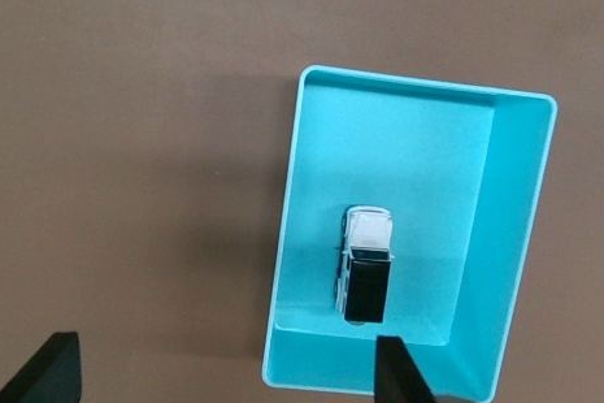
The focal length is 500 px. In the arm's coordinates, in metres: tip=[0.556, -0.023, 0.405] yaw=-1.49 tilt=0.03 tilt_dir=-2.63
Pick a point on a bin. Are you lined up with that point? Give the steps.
Bin: at (509, 243)
Going straight down, the gripper lands at: (248, 168)
Offset right in the image ≈ 0.262 m
Offset up in the image ≈ -0.068 m
Image right, in the arm's axes = (cos(yaw), sin(yaw)) = (cos(-1.49), sin(-1.49)) = (0.081, -0.997)
Image up, in the arm's axes = (-sin(yaw), cos(yaw)) = (0.997, 0.081)
Move = offset right × image right + offset up × image up = 0.262 × (0.081, -0.997) + (-0.068) × (0.997, 0.081) = (-0.047, -0.267) m
New position = tip + move = (0.556, -0.023) + (-0.047, -0.267) = (0.509, -0.290) m
Length of the move = √((-0.047)² + (-0.267)²) = 0.271 m
Lined up (within 0.02 m)? 0.271 ≥ 0.02, so no
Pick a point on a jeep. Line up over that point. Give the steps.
Jeep: at (366, 263)
Going straight down, the gripper lands at: (248, 168)
Offset right in the image ≈ 0.124 m
Offset up in the image ≈ -0.094 m
Image right, in the arm's axes = (cos(yaw), sin(yaw)) = (cos(-1.49), sin(-1.49)) = (0.081, -0.997)
Image up, in the arm's axes = (-sin(yaw), cos(yaw)) = (0.997, 0.081)
Move = offset right × image right + offset up × image up = 0.124 × (0.081, -0.997) + (-0.094) × (0.997, 0.081) = (-0.084, -0.131) m
New position = tip + move = (0.556, -0.023) + (-0.084, -0.131) = (0.472, -0.154) m
Length of the move = √((-0.084)² + (-0.131)²) = 0.156 m
Lined up already (within 0.02 m)? 0.156 ≥ 0.02, so no
